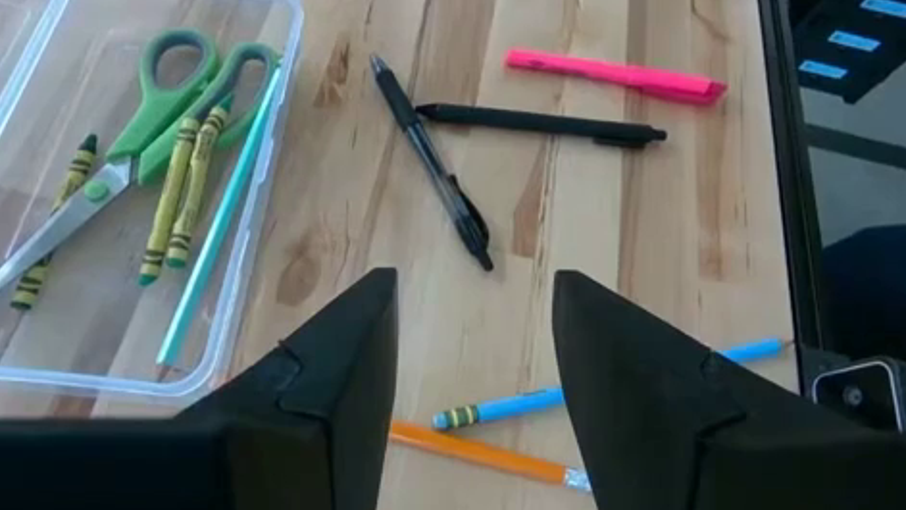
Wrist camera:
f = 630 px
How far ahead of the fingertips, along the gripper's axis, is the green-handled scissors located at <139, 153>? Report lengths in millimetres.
Estimated 195 millimetres.

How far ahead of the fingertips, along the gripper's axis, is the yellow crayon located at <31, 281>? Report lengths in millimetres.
Estimated 144 millimetres.

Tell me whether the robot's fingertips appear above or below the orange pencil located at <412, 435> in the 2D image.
The robot's fingertips appear above the orange pencil located at <412, 435> in the 2D image.

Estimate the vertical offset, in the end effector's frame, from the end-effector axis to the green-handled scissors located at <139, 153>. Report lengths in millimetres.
Go 29 millimetres down.

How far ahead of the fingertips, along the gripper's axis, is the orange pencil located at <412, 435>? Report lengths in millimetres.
Estimated 117 millimetres.

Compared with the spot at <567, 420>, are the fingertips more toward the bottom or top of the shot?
The fingertips are closer to the top edge than the spot at <567, 420>.

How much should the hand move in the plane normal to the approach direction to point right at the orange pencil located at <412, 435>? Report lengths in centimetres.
Shift 1.7 centimetres left and 13.2 centimetres down.

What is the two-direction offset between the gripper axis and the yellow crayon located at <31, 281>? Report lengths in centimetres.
The gripper should go 18.4 centimetres left and 7.3 centimetres down.

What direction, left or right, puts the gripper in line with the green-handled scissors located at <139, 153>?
Easy: left.

